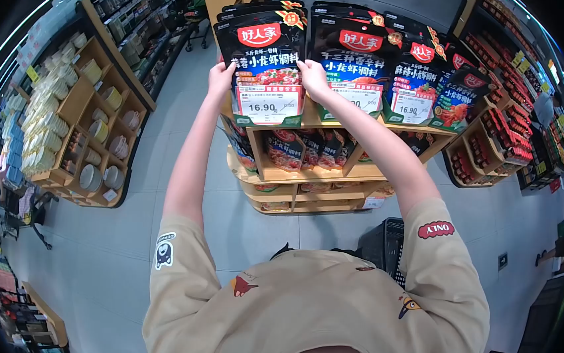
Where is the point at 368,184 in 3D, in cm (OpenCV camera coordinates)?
(51.7, 4.5, 114.5)

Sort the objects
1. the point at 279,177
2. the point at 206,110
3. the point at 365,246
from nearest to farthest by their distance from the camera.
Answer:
the point at 206,110
the point at 279,177
the point at 365,246

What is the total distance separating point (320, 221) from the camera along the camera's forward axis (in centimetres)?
145.0

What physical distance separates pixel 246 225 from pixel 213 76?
3.955ft

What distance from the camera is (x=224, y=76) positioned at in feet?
1.262

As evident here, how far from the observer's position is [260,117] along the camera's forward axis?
0.482m

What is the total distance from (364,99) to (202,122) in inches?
15.07

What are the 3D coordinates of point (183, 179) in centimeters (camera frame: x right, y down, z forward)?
(-16.0, 0.4, 30.3)

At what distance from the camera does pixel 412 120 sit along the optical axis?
1.599 ft

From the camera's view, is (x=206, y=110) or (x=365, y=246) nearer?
(x=206, y=110)

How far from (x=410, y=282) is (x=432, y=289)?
3.8 cm

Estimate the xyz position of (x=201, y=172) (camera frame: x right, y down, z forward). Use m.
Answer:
(-0.141, -0.008, 0.340)

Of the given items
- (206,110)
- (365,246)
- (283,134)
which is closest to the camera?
(206,110)

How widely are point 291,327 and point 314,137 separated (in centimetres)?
61.7

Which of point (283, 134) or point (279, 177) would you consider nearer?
point (283, 134)

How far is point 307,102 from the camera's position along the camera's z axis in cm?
52.1

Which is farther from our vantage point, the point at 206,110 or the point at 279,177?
the point at 279,177

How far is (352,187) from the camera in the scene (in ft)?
3.781

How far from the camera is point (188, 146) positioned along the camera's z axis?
32.3 centimetres

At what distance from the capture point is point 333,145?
701 mm

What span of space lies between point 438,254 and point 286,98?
41.5cm

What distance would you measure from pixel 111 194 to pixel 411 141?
231.4 centimetres

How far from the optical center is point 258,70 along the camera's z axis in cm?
41.5
